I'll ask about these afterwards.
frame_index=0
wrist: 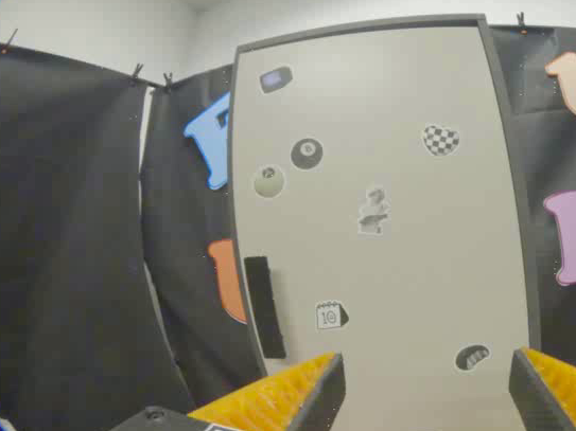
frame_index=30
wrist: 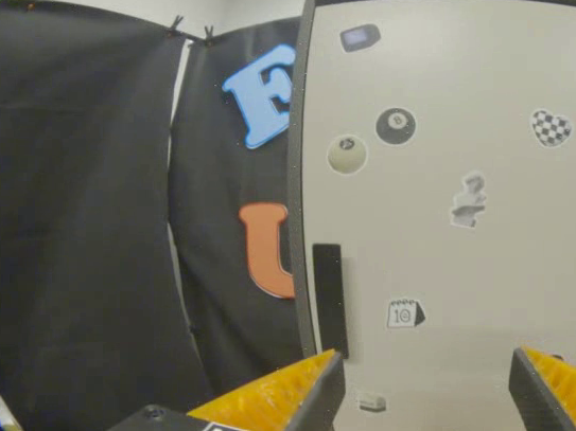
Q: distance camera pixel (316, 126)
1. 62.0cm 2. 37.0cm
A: 2
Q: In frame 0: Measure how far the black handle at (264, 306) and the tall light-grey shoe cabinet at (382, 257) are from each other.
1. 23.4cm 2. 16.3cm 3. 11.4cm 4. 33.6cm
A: 2
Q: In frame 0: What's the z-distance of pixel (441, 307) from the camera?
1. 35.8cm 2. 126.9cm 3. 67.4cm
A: 1
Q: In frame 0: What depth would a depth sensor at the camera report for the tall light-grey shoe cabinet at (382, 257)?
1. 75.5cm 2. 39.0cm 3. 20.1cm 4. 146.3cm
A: 2
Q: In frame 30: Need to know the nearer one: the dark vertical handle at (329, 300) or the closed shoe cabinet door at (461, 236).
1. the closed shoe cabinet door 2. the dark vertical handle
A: 1
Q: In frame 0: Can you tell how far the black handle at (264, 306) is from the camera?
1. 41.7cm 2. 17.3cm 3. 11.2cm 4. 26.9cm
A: 1
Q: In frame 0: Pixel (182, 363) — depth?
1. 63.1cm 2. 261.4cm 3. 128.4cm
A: 3
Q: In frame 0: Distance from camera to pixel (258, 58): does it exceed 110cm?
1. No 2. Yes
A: 1
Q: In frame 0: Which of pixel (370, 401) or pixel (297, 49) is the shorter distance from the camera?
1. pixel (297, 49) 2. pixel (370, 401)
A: 2
